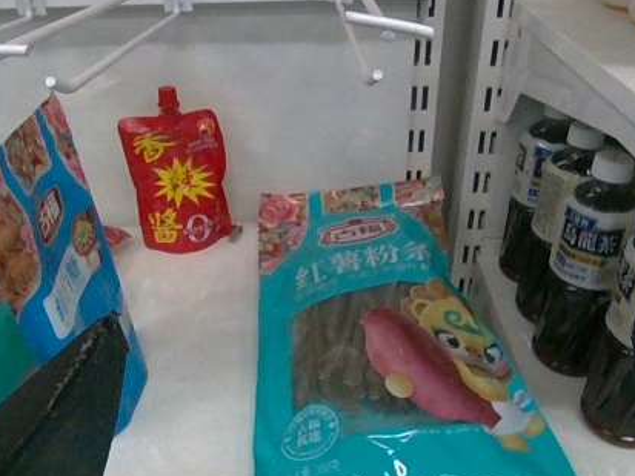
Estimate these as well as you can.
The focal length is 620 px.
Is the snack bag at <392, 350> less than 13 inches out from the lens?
no
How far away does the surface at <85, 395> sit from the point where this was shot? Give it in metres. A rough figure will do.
0.08 metres
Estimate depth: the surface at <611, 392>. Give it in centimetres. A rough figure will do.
49 centimetres
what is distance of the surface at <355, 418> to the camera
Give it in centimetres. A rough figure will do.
42 centimetres
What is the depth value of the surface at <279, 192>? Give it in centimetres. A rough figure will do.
69 centimetres
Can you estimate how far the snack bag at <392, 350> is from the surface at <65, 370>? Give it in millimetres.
387 millimetres
